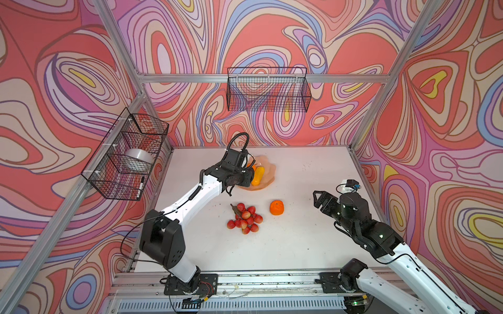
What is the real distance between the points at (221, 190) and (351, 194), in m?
0.387
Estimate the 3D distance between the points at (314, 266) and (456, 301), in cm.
45.1
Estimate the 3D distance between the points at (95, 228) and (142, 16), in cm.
81.9
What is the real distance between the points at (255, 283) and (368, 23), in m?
1.145
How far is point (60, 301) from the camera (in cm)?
54.8
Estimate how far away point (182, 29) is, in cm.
79.5
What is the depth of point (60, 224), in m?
0.533
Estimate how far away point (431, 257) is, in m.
0.721
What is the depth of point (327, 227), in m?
0.911
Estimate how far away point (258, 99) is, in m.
1.041
